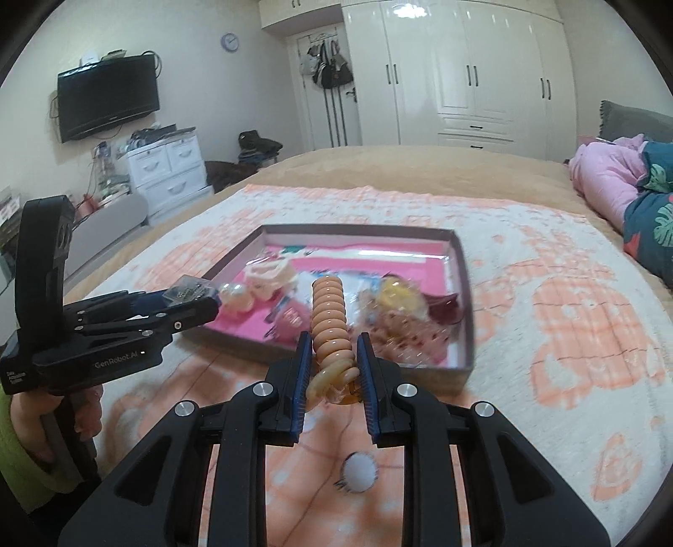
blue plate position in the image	No blue plate in this image.
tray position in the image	(465,294)
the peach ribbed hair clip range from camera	128 mm.
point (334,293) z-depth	145 mm.
